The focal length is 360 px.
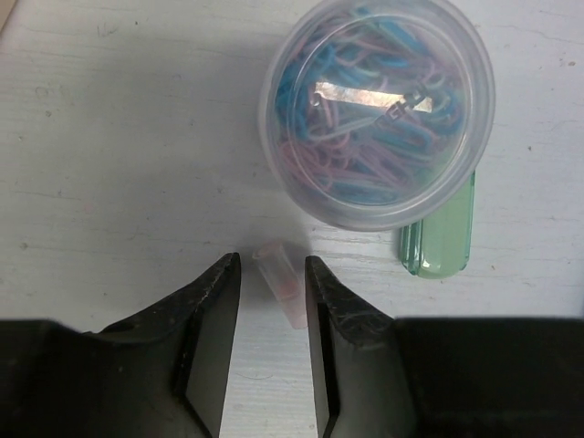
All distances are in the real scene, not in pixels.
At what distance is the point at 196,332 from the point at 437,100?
8.4 centimetres

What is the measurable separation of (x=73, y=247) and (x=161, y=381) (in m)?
0.10

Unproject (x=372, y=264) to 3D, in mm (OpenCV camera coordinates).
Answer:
(39, 18, 159)

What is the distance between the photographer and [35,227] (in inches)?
5.47

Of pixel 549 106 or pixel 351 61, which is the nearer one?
pixel 351 61

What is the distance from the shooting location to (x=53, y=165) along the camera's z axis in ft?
0.43

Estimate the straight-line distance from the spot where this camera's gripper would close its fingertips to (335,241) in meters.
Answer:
0.03

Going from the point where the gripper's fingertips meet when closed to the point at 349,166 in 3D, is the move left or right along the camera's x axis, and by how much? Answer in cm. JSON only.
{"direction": "right", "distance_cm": 2.3}

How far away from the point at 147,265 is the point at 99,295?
0.03 m

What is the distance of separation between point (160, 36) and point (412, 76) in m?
0.09

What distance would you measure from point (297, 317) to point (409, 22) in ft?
0.40

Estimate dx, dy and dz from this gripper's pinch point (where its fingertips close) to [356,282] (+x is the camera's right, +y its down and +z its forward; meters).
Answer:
(0.037, 0.010, 0.011)

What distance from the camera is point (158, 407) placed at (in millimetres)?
65

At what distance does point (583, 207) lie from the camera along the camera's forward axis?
0.16 meters

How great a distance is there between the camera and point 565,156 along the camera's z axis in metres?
0.15

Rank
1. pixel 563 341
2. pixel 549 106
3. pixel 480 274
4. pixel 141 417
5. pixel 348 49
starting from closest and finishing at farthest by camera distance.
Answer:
pixel 563 341 < pixel 141 417 < pixel 348 49 < pixel 549 106 < pixel 480 274

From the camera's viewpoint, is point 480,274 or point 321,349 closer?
point 321,349

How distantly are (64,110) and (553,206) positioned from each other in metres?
0.20

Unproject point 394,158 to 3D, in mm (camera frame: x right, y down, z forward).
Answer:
(30, -18, 98)

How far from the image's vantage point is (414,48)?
0.09 m

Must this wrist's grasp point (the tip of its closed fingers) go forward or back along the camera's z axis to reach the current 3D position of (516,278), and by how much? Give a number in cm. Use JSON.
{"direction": "forward", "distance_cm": 2.0}

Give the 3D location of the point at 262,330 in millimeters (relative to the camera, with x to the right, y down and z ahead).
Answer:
(-10, 49, 163)

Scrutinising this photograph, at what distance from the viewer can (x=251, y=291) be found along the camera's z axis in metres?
0.16

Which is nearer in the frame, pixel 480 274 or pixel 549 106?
pixel 549 106

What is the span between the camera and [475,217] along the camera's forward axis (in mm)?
157

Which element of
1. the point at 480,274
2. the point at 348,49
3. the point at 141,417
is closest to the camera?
the point at 141,417

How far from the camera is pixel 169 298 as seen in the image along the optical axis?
3.78 inches
